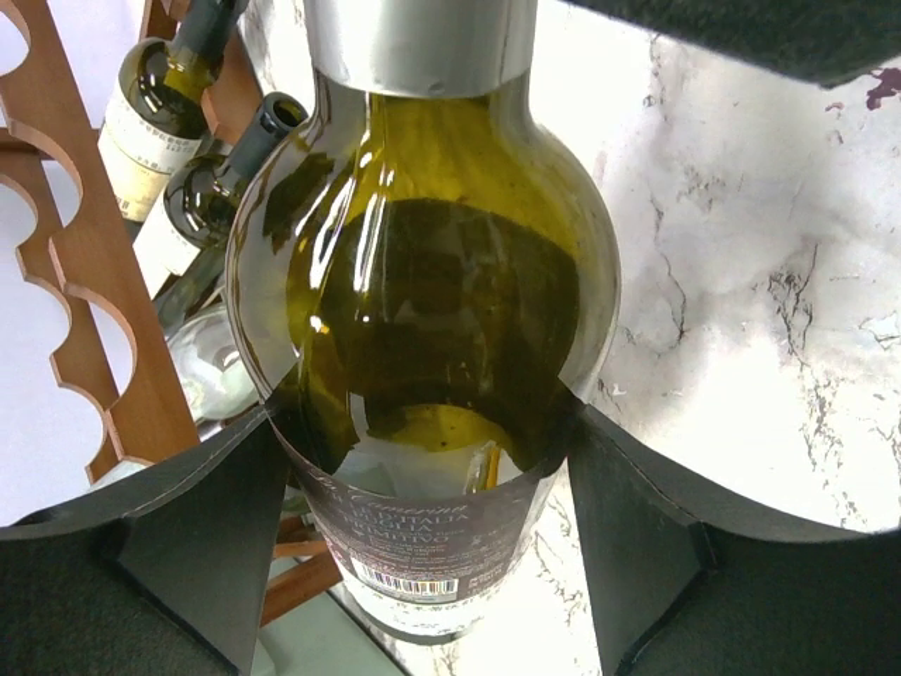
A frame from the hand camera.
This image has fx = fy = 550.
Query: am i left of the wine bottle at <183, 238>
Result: Nope
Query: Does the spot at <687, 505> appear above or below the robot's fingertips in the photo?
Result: Below.
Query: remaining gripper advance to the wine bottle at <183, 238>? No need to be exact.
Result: Approximately 0.22 metres.
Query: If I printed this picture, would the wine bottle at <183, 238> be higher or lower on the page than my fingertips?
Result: Higher.
